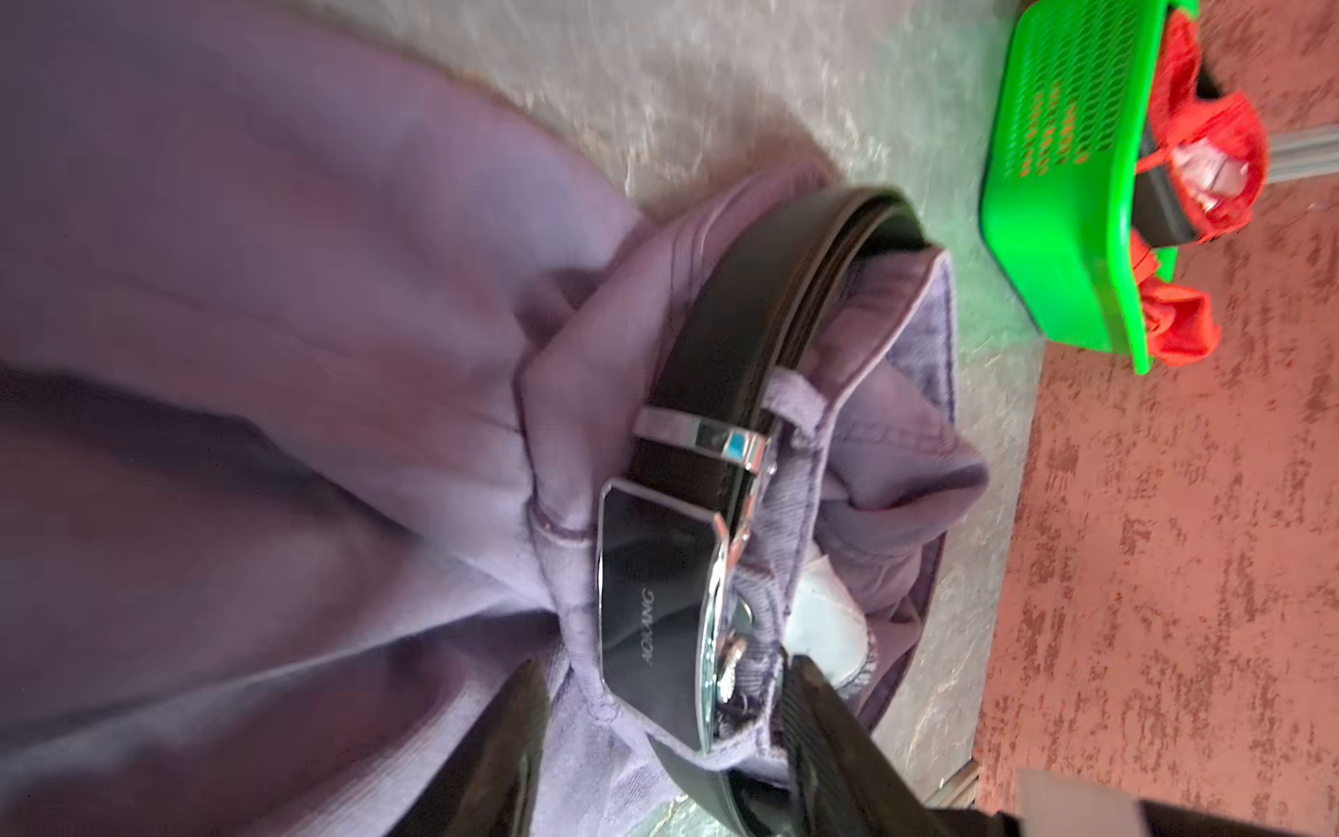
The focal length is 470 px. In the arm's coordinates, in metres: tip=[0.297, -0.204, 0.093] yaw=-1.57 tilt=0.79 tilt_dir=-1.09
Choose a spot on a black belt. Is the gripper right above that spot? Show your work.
Black belt: pixel (676, 515)
Spot straight below the gripper: (544, 586)
Offset right in the image ≈ 0.019 m
Offset up in the image ≈ 0.023 m
Image right, in the arm's axes = (cos(yaw), sin(yaw)) = (cos(-1.57), sin(-1.57)) = (0.001, -1.000)
Image up, in the arm's axes = (-sin(yaw), cos(yaw)) = (1.000, 0.001)
Move = offset right × image right + offset up × image up = 0.019 × (0.001, -1.000) + 0.023 × (1.000, 0.001) = (0.023, -0.019) m
New position = tip + move = (0.297, -0.204) + (0.023, -0.019) = (0.320, -0.223) m
Length of the move = √(0.023² + (-0.019)²) = 0.030 m
Lined up (within 0.02 m)? 0.030 ≥ 0.02, so no
